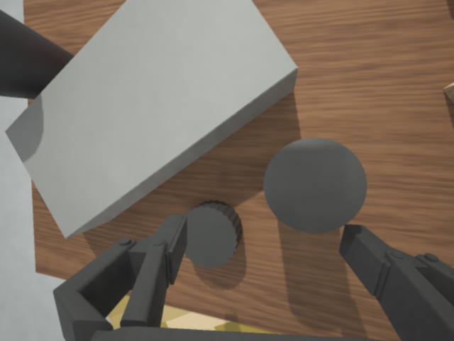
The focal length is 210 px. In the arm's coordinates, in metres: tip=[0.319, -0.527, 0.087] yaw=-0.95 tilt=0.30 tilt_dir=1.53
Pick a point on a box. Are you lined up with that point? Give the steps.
Box: at (147, 103)
Spot straight below the gripper: (270, 205)
Error right in the image ≈ -0.096 m
Error up in the image ≈ 0.082 m
Image right, in the arm's axes = (cos(yaw), sin(yaw)) = (cos(-0.95), sin(-0.95)) = (0.582, -0.813)
Image up, in the arm's axes = (-sin(yaw), cos(yaw)) = (0.813, 0.582)
Move = error right × image right + error up × image up = -0.096 × (0.582, -0.813) + 0.082 × (0.813, 0.582) = (0.011, 0.126) m
Target = tip + move = (0.319, -0.527) + (0.011, 0.126) = (0.330, -0.401) m
Distance to move = √(0.011² + 0.126²) = 0.126 m
Lined up (within 0.02 m)? 0.126 ≥ 0.02, so no
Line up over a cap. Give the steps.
Cap: at (212, 234)
Spot straight below the gripper: (270, 205)
Error right in the image ≈ -0.047 m
Error up in the image ≈ -0.024 m
Image right, in the arm's axes = (cos(yaw), sin(yaw)) = (cos(-0.95), sin(-0.95)) = (0.582, -0.813)
Image up, in the arm's axes = (-sin(yaw), cos(yaw)) = (0.813, 0.582)
Move = error right × image right + error up × image up = -0.047 × (0.582, -0.813) + (-0.024) × (0.813, 0.582) = (-0.047, 0.024) m
Target = tip + move = (0.319, -0.527) + (-0.047, 0.024) = (0.272, -0.503) m
Distance to move = √((-0.047)² + 0.024²) = 0.053 m
Lined up before moving (within 0.02 m)? 0.053 ≥ 0.02, so no
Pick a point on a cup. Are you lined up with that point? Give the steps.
Cup: at (27, 60)
Spot straight below the gripper: (270, 205)
Error right in the image ≈ -0.207 m
Error up in the image ≈ 0.117 m
Image right, in the arm's axes = (cos(yaw), sin(yaw)) = (cos(-0.95), sin(-0.95)) = (0.582, -0.813)
Image up, in the arm's axes = (-sin(yaw), cos(yaw)) = (0.813, 0.582)
Move = error right × image right + error up × image up = -0.207 × (0.582, -0.813) + 0.117 × (0.813, 0.582) = (-0.025, 0.236) m
Target = tip + move = (0.319, -0.527) + (-0.025, 0.236) = (0.294, -0.291) m
Distance to move = √((-0.025)² + 0.236²) = 0.237 m
Lined up (within 0.02 m)? 0.237 ≥ 0.02, so no
